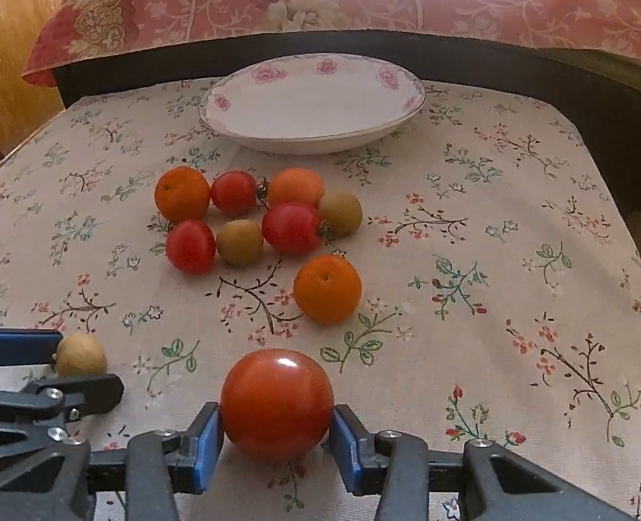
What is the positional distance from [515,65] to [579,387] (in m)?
0.332

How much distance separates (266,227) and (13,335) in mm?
144

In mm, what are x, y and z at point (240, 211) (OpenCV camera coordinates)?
(-49, -31, 258)

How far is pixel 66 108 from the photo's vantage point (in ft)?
1.602

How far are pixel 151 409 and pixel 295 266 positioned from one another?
107mm

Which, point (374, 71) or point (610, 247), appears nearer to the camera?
point (610, 247)

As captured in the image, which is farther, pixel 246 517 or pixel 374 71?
pixel 374 71

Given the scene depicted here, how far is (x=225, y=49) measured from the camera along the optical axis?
16.35 inches

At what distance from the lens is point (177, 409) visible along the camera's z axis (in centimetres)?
17.0

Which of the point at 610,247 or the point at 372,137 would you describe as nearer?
the point at 610,247

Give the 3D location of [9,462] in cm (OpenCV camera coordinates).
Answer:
(-8.5, 5.3, 8.1)

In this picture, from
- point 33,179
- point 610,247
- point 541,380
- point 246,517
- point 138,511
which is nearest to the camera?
point 138,511

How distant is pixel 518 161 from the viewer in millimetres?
292

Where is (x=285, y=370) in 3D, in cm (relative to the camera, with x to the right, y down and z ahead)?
(-1.0, 3.3, 12.2)

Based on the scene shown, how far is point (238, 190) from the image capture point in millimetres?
252

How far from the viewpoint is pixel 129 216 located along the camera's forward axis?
0.272m

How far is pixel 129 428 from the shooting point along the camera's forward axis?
163 mm

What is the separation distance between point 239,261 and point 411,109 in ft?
0.575

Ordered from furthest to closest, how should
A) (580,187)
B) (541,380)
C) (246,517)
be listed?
(580,187) → (541,380) → (246,517)

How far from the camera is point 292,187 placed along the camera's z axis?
0.241m

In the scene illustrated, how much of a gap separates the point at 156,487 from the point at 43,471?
2.8 cm

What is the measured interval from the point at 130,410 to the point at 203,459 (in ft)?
0.320

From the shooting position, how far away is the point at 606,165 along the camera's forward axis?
1.286 ft
